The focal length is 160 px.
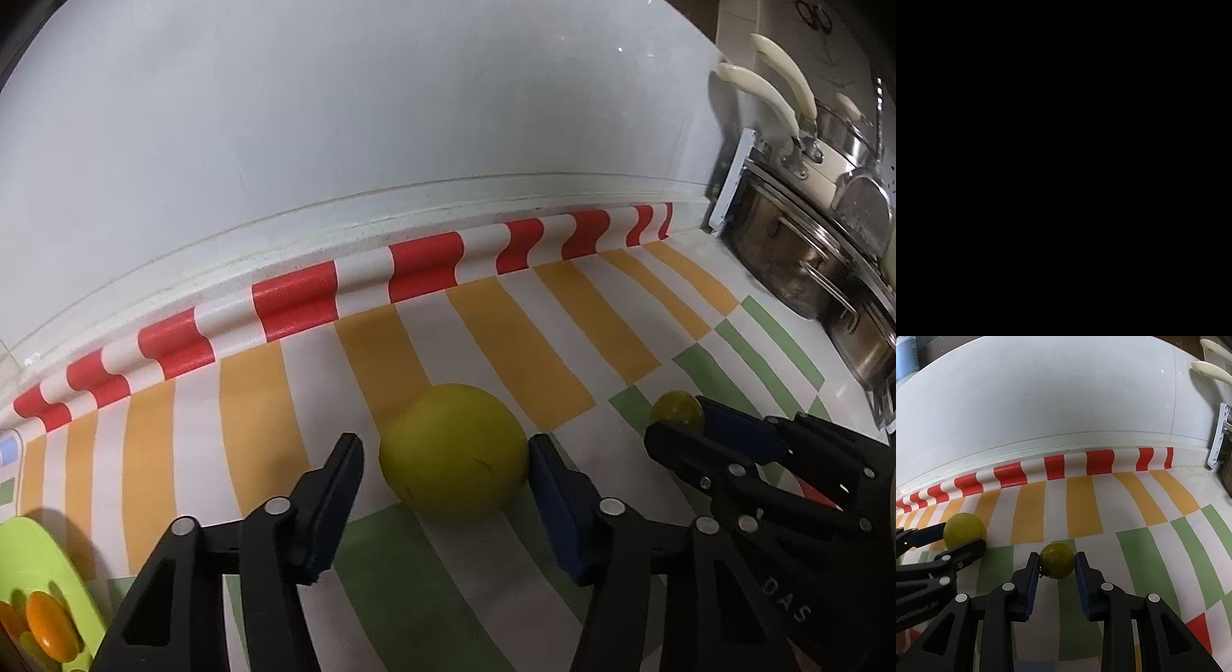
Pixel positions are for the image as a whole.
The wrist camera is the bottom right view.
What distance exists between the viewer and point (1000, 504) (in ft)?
0.69

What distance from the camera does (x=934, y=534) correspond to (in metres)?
0.13

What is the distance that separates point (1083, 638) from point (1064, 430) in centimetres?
24.7

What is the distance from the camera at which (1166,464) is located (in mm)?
240

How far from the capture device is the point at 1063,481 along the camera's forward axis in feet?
0.78

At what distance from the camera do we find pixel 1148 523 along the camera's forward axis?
6.47 inches

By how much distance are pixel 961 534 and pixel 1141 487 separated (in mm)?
233

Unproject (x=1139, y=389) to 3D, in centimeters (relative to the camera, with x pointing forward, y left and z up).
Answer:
(17.5, -11.6, 17.6)

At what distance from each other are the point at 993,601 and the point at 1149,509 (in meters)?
0.19

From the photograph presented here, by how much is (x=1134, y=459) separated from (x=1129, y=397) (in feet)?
0.33

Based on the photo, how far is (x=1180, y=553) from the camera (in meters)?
0.13

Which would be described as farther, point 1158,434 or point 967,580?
point 1158,434

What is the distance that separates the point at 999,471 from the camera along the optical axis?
0.22 meters

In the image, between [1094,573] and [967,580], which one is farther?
[967,580]

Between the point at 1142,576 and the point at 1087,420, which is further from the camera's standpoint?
the point at 1087,420

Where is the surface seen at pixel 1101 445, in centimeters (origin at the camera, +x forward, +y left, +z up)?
(22.6, -5.8, 8.8)

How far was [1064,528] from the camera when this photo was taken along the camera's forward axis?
17.1cm
